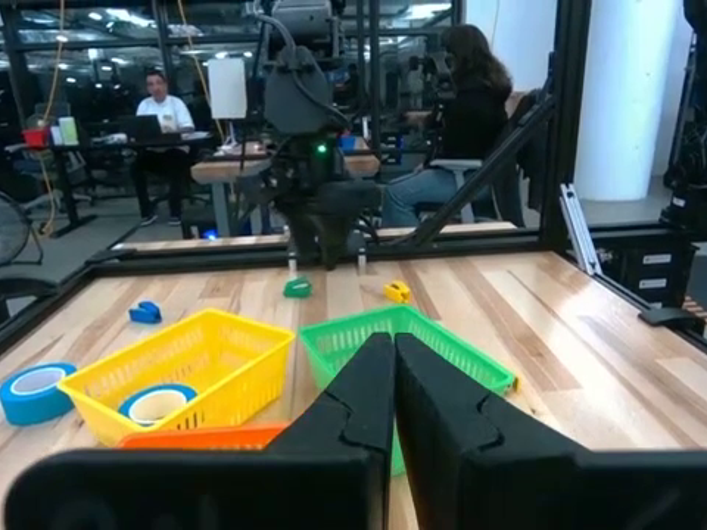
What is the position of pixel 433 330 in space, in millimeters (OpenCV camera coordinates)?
(70, 57, 414)

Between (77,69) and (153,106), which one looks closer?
(153,106)

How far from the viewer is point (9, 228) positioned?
3.24 metres

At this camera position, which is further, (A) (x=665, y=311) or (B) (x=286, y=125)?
(A) (x=665, y=311)

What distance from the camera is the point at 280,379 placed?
16.39 inches

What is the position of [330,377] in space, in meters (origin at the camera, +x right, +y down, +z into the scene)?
(-0.017, 0.085, 0.357)

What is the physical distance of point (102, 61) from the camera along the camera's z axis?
3852 millimetres

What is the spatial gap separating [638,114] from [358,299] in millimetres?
3652

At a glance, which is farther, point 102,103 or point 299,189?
point 102,103

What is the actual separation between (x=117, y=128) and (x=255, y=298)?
351.3 cm

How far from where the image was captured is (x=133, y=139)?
3.35 meters

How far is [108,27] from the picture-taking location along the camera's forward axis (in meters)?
3.80

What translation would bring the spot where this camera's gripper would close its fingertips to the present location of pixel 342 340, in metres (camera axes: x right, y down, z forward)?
(-0.020, 0.049, 0.325)

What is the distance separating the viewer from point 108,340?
0.53 meters

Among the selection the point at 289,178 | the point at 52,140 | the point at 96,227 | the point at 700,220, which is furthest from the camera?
the point at 96,227

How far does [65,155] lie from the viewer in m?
3.46

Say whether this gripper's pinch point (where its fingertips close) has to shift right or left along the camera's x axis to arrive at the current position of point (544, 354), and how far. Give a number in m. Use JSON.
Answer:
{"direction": "right", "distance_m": 0.179}

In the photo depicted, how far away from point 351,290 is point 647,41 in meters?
3.69

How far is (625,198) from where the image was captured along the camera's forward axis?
360.9 cm

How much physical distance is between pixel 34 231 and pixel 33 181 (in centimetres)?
41.6

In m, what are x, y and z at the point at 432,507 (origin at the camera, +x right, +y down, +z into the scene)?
(0.012, 0.038, 0.075)

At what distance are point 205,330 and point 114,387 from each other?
0.335ft

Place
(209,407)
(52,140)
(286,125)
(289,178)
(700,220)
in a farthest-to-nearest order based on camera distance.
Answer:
(52,140) → (700,220) → (289,178) → (286,125) → (209,407)

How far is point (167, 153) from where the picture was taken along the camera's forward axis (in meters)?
3.54

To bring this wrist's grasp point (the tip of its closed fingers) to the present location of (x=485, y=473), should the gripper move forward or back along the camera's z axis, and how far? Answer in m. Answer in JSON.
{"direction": "back", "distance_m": 0.055}

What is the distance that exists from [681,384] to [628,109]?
366.5 cm

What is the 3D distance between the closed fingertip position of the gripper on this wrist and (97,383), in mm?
343
